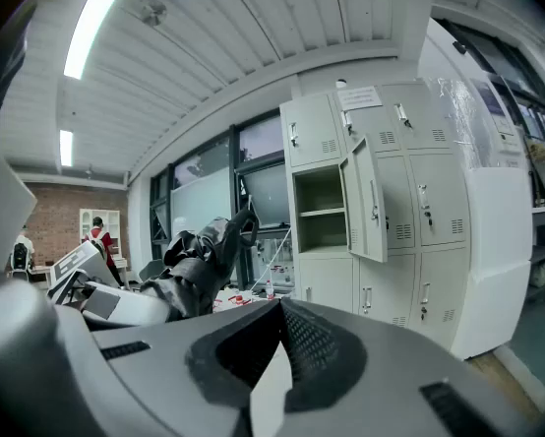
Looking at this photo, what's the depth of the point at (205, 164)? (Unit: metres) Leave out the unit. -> 2.237
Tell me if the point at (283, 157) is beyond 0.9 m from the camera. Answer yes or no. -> Yes.
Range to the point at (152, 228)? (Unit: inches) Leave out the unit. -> 114.1
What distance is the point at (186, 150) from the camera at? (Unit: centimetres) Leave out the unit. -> 237.3
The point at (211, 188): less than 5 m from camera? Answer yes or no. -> Yes.
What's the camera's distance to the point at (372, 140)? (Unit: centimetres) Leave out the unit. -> 56.5
